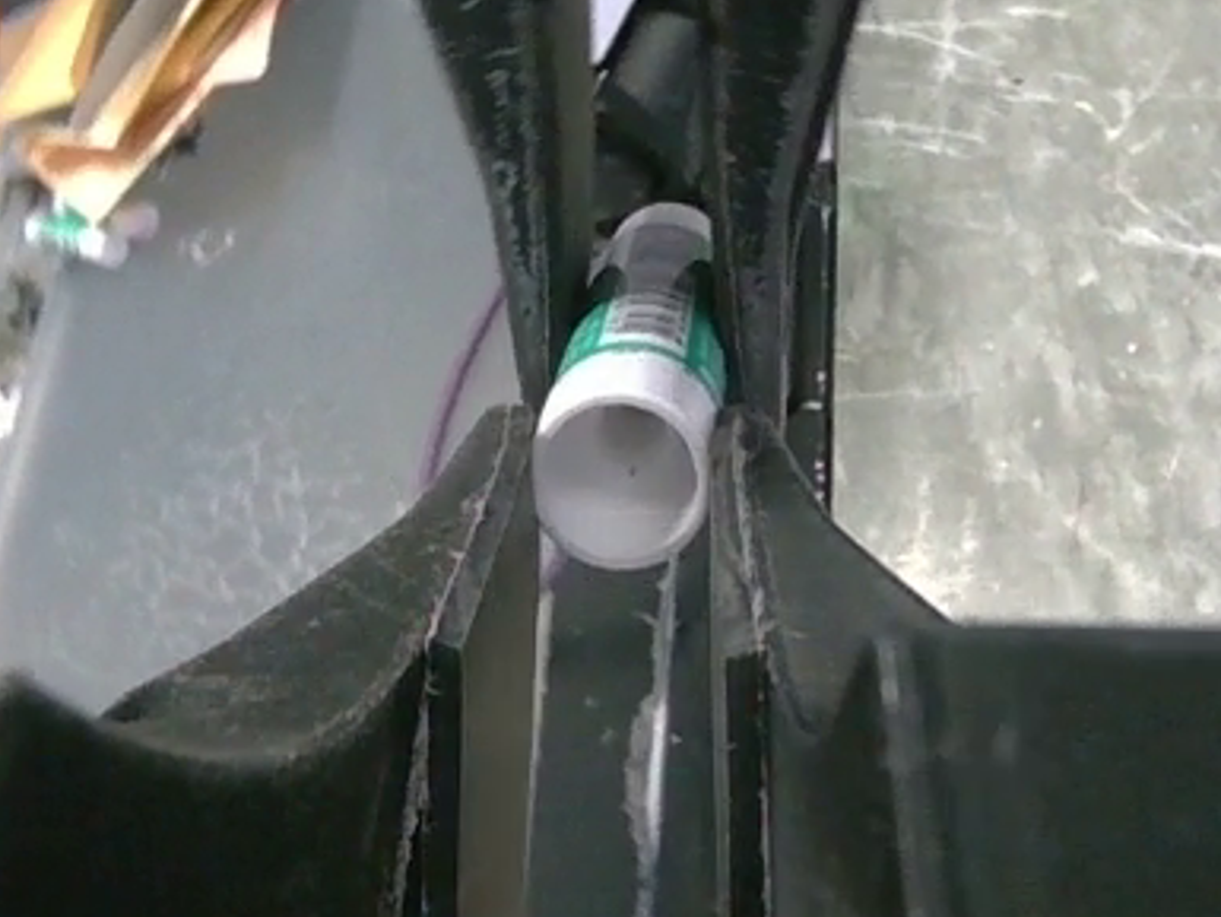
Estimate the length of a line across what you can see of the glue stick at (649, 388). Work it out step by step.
Physical size ≈ 1.7 cm
Opposite edges: (559, 373), (722, 400)
Size in pixels = sqrt((722 - 559)^2 + (400 - 373)^2) = 165 px
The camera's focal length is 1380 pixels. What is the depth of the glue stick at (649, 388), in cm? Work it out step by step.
Distance from the camera = focal length * physical size / size in pixels = 1380 * 1.7 / 165 = 14.2 cm
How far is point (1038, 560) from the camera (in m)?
0.491
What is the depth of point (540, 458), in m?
0.138
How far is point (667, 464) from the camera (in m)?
0.137
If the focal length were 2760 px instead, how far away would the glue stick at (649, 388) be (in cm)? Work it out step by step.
Distance from the camera = focal length * physical size / size in pixels = 2760 * 1.7 / 165 = 28.4 cm
